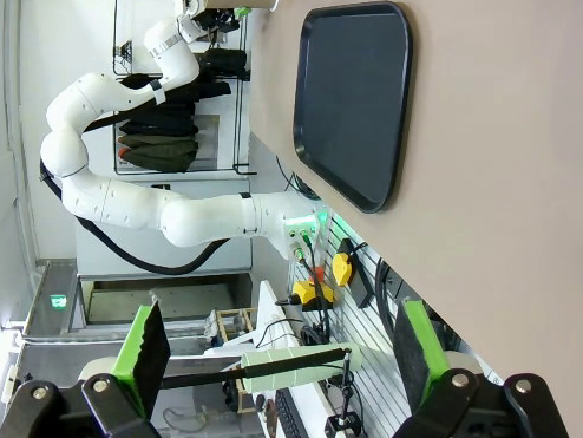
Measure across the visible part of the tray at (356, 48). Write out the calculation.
Real size ≈ 26.6 cm
Opposite edges: (344, 195), (359, 5)
Apparent size = sqrt((359 - 344)^2 + (195 - 5)^2) = 191 px
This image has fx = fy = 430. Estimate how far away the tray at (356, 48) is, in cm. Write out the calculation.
Distance from the camera = focal length * real size / apparent size = 430 * 26.6 / 191 = 59.9 cm
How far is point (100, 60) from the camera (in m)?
3.944
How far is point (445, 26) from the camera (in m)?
0.382
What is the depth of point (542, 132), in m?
0.279
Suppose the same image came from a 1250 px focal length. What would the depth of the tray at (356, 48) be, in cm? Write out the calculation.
Distance from the camera = focal length * real size / apparent size = 1250 * 26.6 / 191 = 174.1 cm
